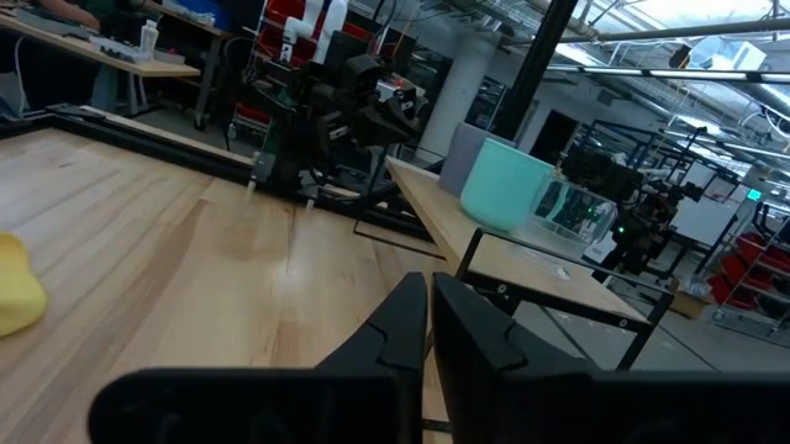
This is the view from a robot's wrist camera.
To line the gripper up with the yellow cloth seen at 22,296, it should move 28 cm to the left and 9 cm down.
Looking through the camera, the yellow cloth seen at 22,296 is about 29 cm away.
